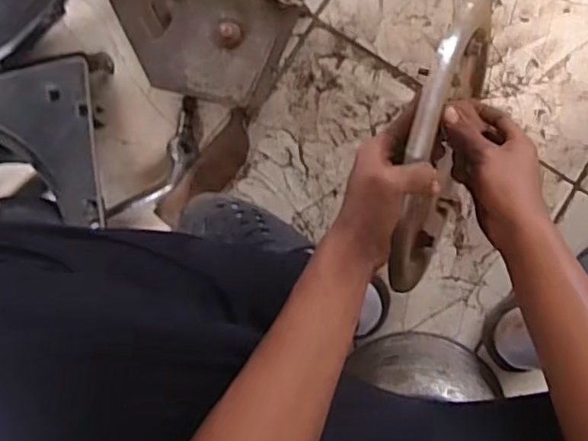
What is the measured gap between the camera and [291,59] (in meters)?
0.771

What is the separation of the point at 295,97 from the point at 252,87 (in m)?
0.077

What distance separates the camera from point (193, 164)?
2.568ft

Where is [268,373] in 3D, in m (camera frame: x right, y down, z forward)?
(-0.012, 0.105, 0.458)

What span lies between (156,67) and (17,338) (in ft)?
1.226

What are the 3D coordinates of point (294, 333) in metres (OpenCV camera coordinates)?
(0.005, 0.080, 0.464)

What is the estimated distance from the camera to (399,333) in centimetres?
75.5

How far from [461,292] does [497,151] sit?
0.924 feet

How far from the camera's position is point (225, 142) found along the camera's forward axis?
0.782 meters

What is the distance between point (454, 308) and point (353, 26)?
37.8 cm

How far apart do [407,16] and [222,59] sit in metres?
0.234

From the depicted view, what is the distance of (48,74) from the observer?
767mm

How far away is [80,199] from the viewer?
74.7 centimetres

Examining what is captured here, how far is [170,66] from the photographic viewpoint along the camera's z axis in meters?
0.718

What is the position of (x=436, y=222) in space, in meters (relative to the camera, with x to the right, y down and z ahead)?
(0.169, 0.001, 0.697)

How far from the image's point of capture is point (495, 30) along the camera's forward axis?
2.376 feet

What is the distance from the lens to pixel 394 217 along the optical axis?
1.538 feet

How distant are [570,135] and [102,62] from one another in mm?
577
